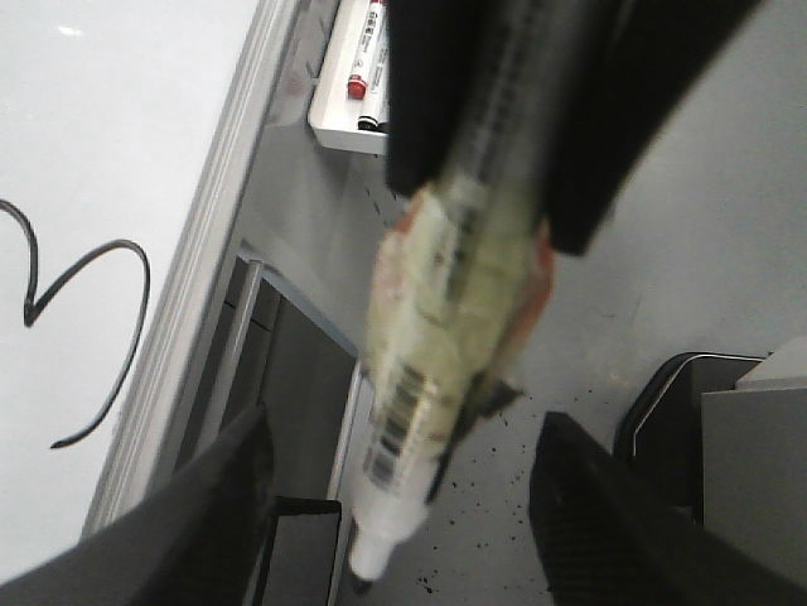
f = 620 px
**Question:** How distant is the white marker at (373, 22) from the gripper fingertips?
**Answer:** About 16.9 inches.

